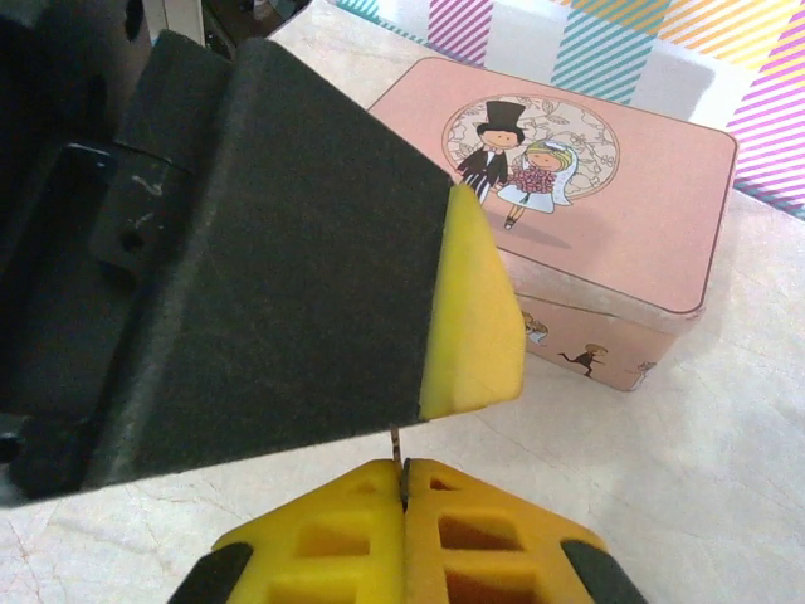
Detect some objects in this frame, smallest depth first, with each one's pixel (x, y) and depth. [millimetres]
- pink tin box: [604, 217]; 289 mm
- colorful striped cloth: [737, 67]; 401 mm

